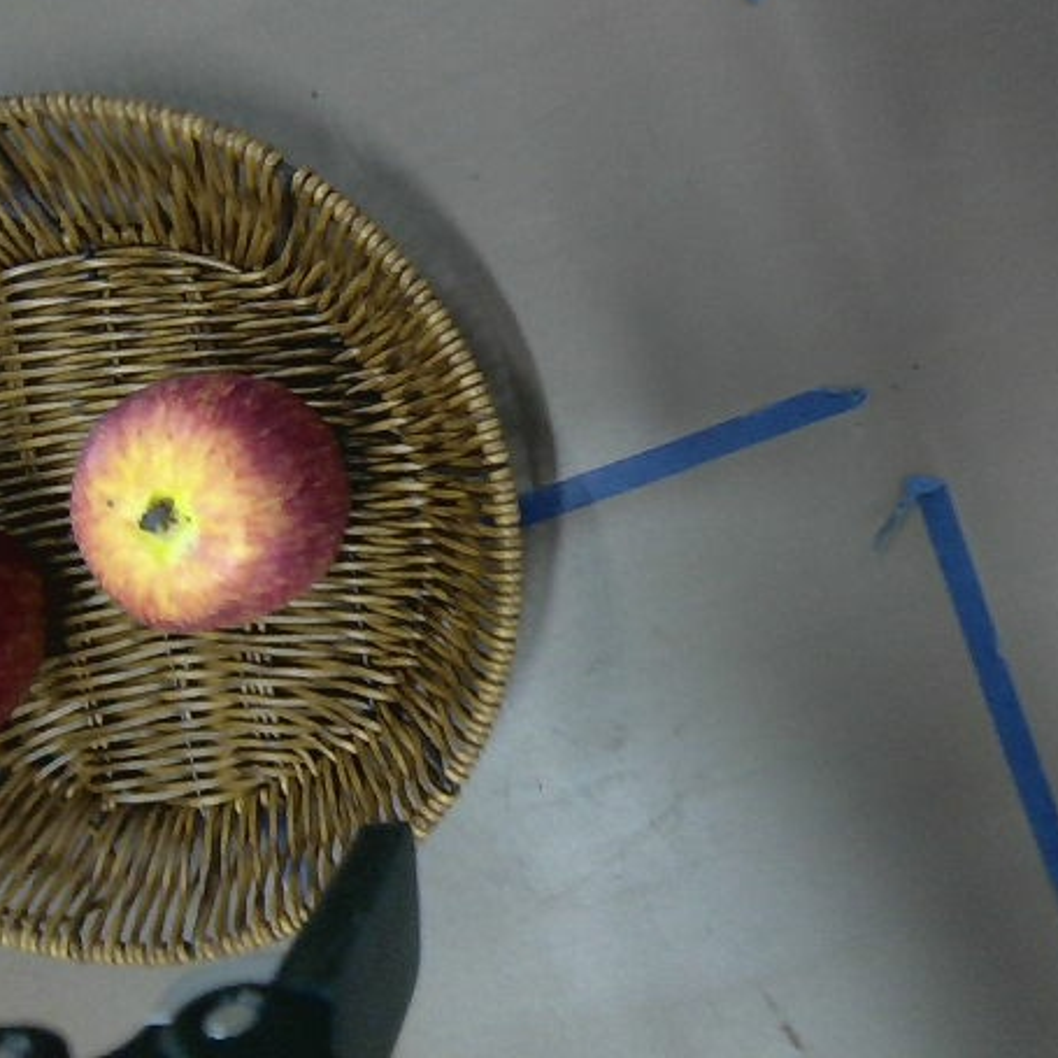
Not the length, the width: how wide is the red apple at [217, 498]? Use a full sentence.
The estimated width of the red apple at [217, 498] is 6.9 centimetres.

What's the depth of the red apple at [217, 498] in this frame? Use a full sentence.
The estimated depth of the red apple at [217, 498] from the camera is 27.0 centimetres.

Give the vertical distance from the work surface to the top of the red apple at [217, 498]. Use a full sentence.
Measured up from the work surface, the highest point of the red apple at [217, 498] is at 7.1 centimetres.

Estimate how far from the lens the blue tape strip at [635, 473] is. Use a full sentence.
Seen from the camera, the blue tape strip at [635, 473] lies at a depth of 33.4 centimetres.

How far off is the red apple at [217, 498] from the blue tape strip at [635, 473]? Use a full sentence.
Taking depth into account, the blue tape strip at [635, 473] and the red apple at [217, 498] are 12.3 centimetres apart.

